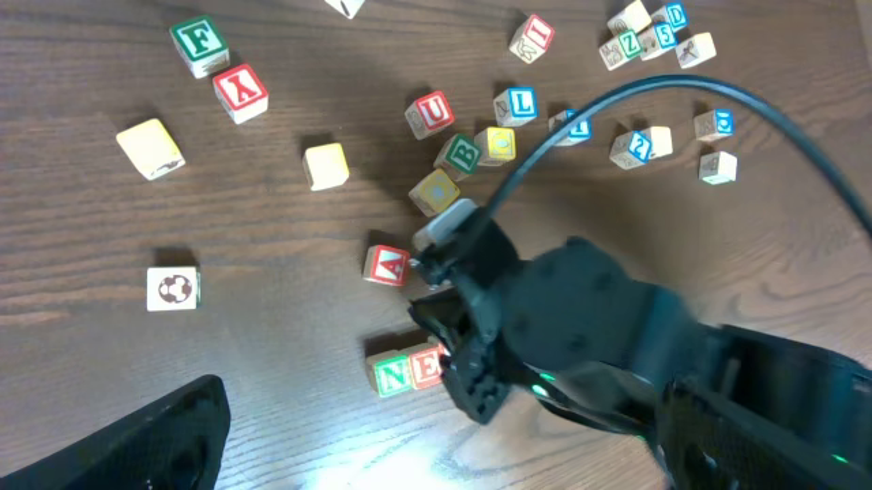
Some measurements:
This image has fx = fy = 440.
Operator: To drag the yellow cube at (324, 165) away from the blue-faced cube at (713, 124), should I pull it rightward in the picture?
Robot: No
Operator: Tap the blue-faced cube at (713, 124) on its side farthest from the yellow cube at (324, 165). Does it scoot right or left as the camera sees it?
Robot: Left
